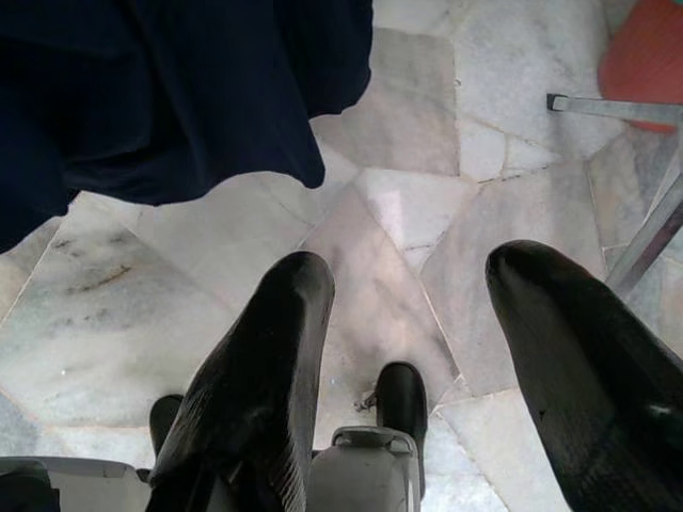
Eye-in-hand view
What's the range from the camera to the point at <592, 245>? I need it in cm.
64.6 cm.
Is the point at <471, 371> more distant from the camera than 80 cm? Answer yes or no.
No.
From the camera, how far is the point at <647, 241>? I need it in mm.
410 mm.
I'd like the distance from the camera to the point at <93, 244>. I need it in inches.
25.1 in.
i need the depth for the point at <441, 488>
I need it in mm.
603 mm.
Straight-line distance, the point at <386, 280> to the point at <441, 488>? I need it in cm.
30.1 cm.
